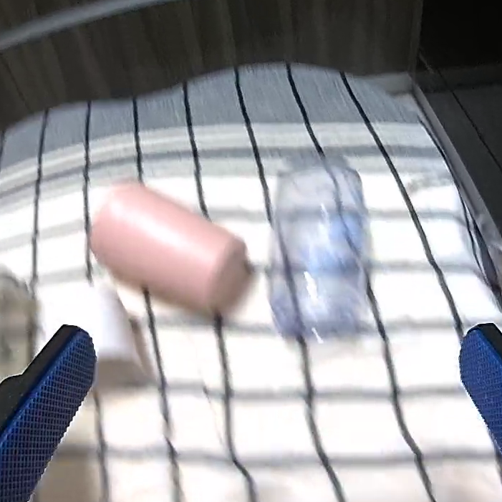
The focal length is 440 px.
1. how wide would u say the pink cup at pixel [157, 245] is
In reality, the pink cup at pixel [157, 245] is 6.6 centimeters wide.
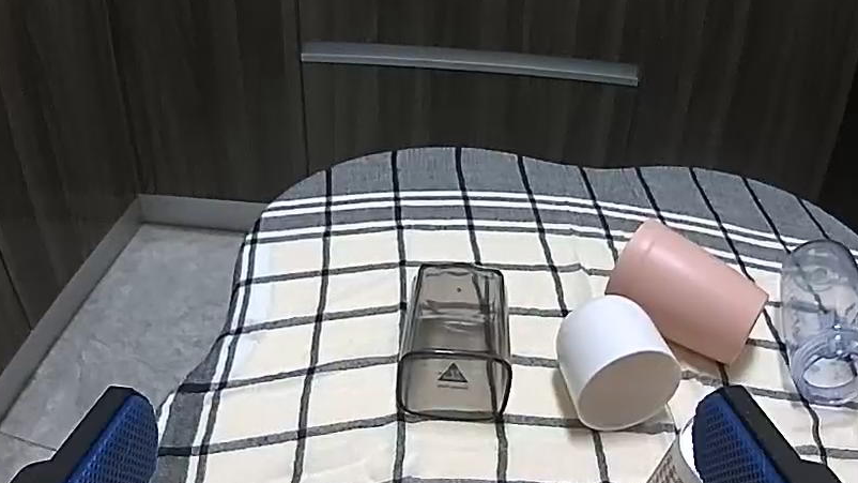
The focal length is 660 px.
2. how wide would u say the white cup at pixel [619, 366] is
In reality, the white cup at pixel [619, 366] is 6.3 centimeters wide.
